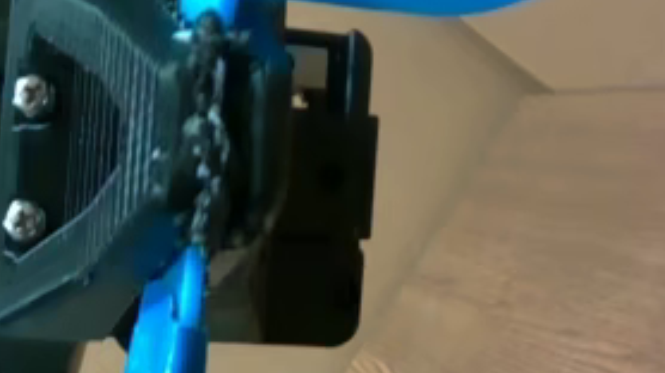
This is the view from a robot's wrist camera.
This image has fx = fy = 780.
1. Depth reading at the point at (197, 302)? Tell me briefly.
Its depth is about 8.3 centimeters.
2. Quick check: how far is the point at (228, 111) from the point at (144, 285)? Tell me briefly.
Just about 3.0 centimeters.
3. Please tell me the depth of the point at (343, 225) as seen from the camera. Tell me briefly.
Looks like 16.5 centimeters.
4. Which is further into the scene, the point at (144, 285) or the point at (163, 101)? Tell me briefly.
The point at (144, 285).
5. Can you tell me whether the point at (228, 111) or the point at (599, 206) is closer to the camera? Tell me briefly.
The point at (228, 111).
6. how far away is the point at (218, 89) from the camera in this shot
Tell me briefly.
About 7.6 centimeters.
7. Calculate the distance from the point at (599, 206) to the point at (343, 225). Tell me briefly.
About 65.4 centimeters apart.
